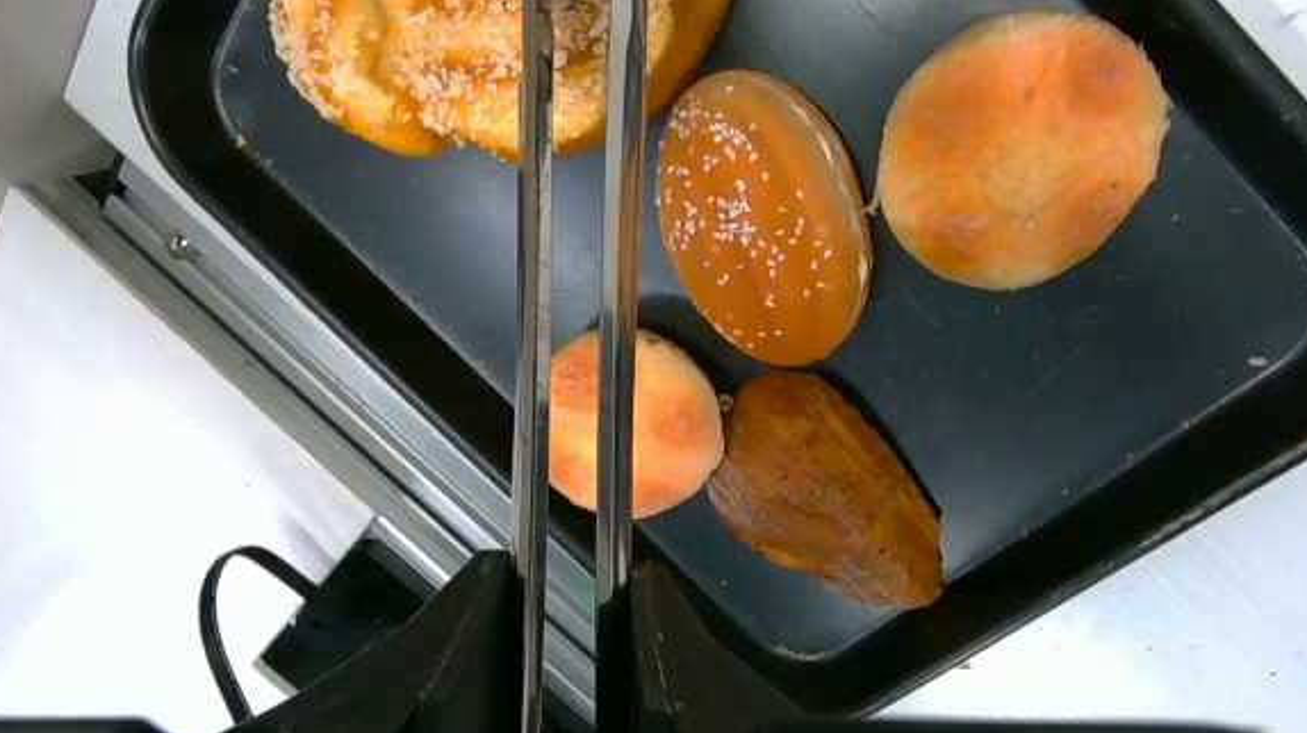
- Relative to the tray seen at (1153,413), is the camera's pointing error a rightward one?
- No
- Would a gripper starting at the right edge of the image have less or more risk of hitting the tray seen at (1153,413) than one at the left edge?
- More
